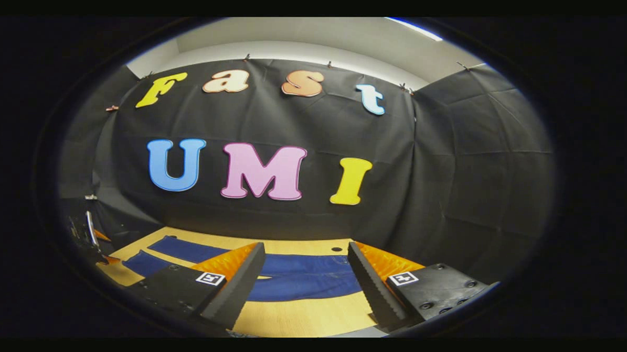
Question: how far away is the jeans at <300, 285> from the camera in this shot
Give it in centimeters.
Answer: It's 47.0cm away.

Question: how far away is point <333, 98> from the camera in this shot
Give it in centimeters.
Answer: It's 71.6cm away.

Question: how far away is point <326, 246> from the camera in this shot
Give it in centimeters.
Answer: It's 76.6cm away.

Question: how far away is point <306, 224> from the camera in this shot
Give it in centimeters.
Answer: It's 77.6cm away.

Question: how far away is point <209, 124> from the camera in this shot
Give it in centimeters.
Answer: It's 59.6cm away.

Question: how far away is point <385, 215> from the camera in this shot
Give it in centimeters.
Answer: It's 86.4cm away.

